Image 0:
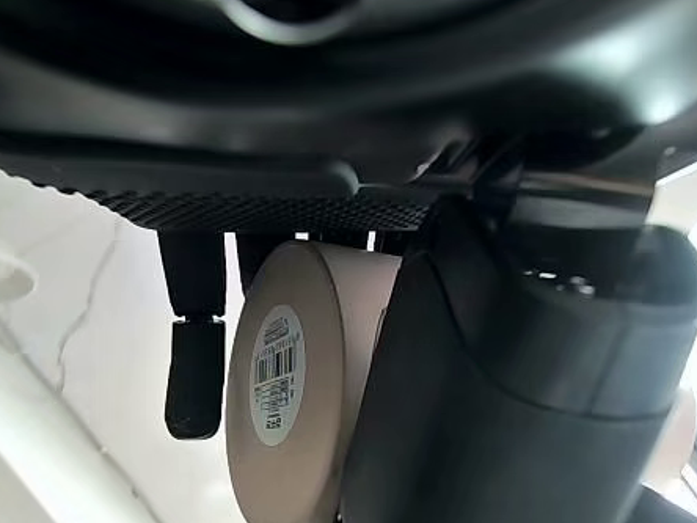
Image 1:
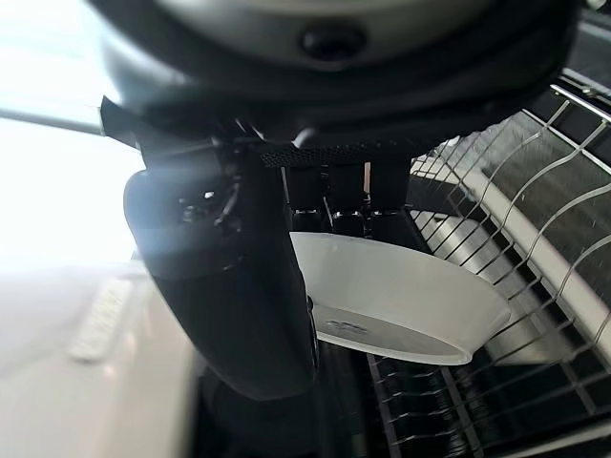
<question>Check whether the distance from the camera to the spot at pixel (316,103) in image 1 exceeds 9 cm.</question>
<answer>no</answer>
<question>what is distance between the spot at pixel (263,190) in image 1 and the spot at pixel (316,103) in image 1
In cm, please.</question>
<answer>2.3 cm</answer>
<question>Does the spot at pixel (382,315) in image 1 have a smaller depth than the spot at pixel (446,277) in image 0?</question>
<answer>no</answer>
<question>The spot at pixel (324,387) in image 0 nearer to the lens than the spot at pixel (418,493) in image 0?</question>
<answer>no</answer>
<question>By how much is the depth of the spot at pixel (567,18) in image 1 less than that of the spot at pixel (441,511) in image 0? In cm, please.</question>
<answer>2.0 cm</answer>
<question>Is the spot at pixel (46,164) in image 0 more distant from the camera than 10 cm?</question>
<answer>no</answer>
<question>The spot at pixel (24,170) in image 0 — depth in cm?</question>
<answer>6.2 cm</answer>
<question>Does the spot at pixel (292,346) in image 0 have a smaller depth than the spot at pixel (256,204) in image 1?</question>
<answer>no</answer>
